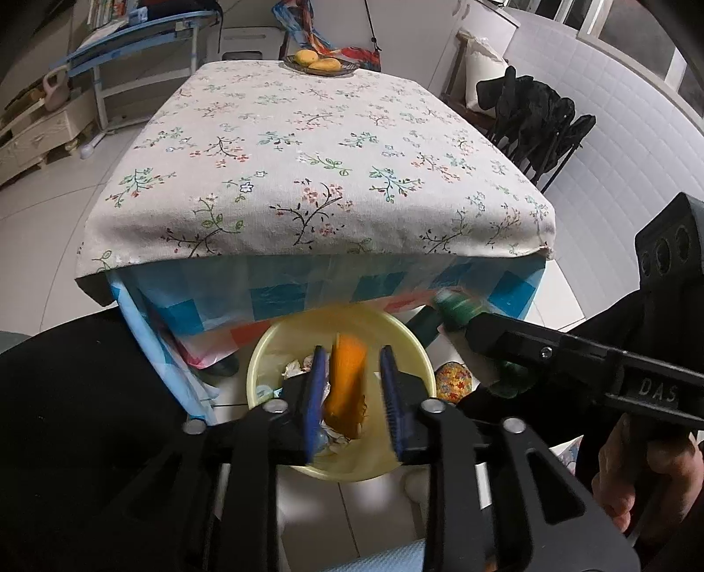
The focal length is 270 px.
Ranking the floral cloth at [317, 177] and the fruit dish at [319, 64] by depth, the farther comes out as the fruit dish.
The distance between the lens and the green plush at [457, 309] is 12.5 cm.
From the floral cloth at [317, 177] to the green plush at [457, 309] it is 13.0 cm.
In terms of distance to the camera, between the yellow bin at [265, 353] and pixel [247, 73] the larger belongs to pixel [247, 73].
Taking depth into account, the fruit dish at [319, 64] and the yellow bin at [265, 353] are 48.1 cm apart.
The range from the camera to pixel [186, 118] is 21.0 cm.
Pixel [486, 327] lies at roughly 10.8 cm from the camera.
